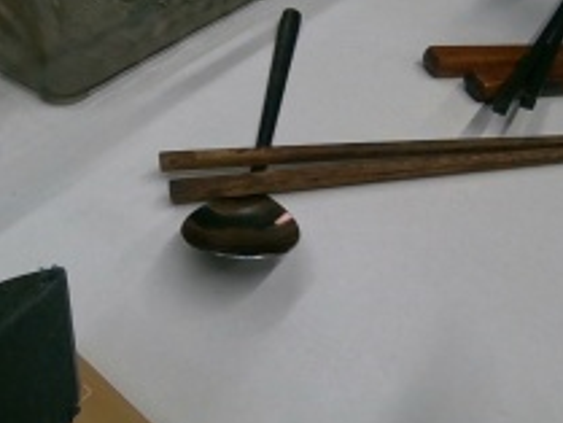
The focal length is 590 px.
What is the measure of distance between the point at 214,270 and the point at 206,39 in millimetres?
140

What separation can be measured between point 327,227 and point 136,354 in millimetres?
77

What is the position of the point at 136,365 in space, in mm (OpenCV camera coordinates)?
(-39, 41, 157)

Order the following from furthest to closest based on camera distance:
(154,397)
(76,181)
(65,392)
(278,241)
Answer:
(76,181) > (278,241) > (154,397) > (65,392)

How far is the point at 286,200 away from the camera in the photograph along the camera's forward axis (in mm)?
209

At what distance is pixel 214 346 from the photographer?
16.3 cm

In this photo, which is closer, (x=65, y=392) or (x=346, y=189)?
(x=65, y=392)

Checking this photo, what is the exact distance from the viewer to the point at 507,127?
0.258 metres

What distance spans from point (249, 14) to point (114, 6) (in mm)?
89

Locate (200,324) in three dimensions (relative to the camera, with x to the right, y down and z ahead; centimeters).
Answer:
(-2.3, 3.3, 16.8)

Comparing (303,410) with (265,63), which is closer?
(303,410)

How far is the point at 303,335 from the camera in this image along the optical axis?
168mm

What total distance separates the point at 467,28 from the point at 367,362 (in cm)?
22.8

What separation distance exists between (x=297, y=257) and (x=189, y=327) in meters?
0.043

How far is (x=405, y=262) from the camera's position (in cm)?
19.3

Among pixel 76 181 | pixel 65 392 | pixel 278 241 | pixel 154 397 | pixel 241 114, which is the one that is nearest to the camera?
pixel 65 392

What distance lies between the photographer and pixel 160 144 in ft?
0.736

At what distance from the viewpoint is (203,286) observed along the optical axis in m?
0.178

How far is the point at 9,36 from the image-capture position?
22.4cm

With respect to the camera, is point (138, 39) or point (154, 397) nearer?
point (154, 397)

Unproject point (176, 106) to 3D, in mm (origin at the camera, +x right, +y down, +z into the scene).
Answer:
(-42, -42, 242)

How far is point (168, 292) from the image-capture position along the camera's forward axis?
175 mm

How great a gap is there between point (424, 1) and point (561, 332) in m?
0.227
